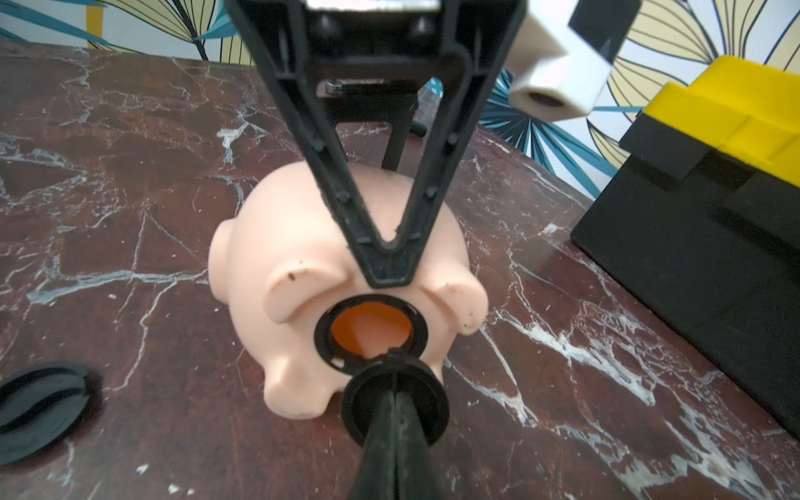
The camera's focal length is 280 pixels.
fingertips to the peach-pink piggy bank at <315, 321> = 39 mm
